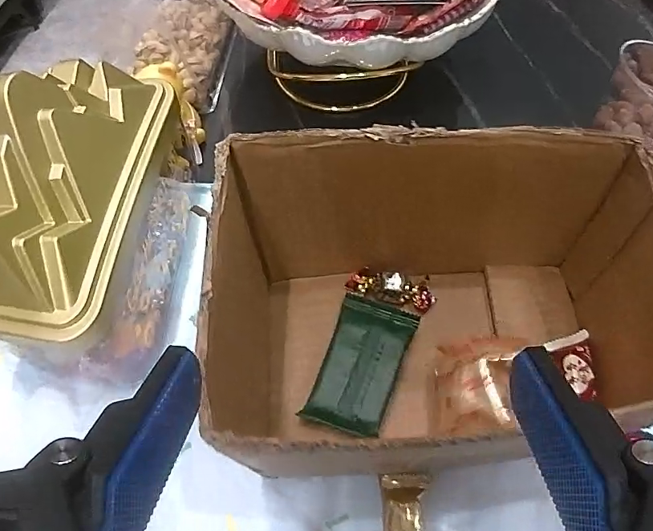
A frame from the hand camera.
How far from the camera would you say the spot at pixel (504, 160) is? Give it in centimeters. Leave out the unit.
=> 25.0
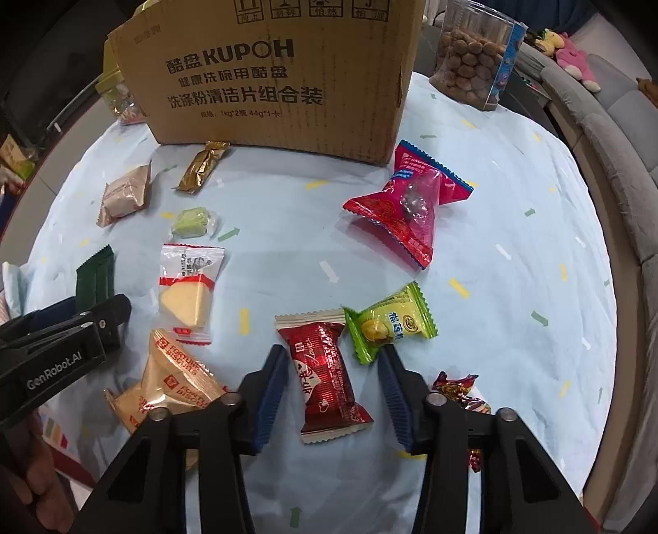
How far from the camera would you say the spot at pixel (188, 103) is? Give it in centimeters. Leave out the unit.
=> 13.8
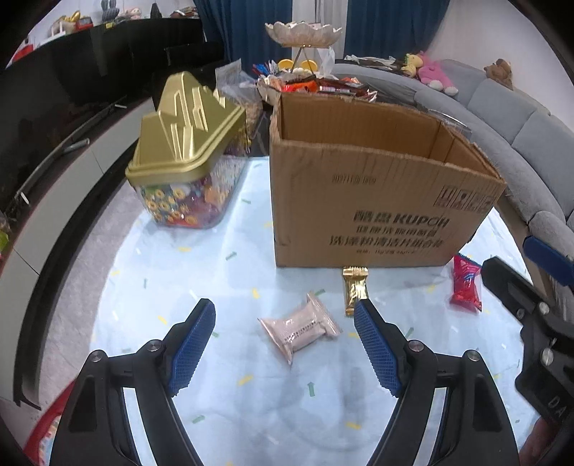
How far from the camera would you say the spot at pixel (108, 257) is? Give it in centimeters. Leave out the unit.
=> 76.3
